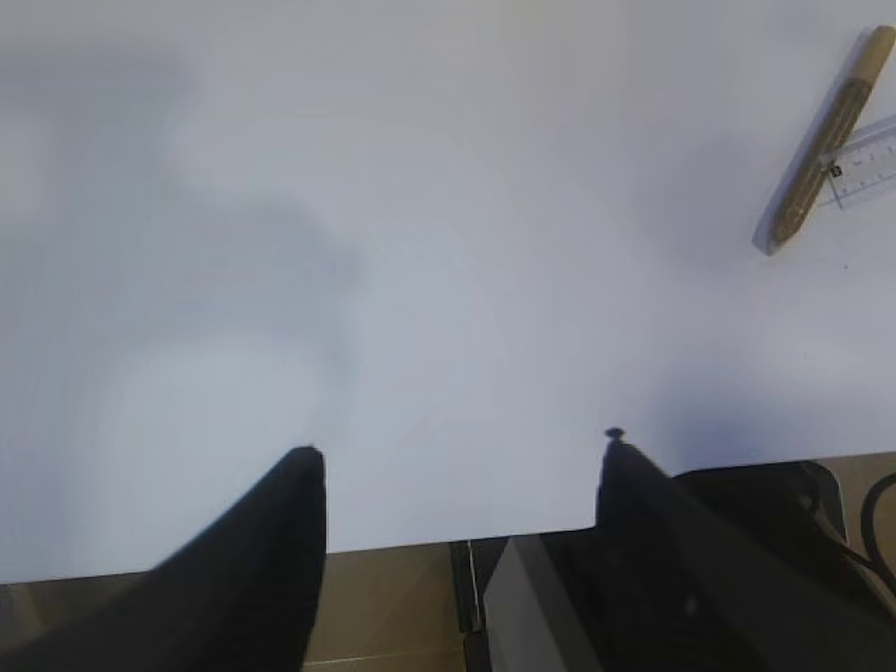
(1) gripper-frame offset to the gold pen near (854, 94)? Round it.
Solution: 8in to the right, 2in up, 11in forward.
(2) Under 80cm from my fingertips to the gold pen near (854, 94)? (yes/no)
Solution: Yes.
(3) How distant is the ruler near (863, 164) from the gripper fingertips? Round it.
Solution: Roughly 13in.
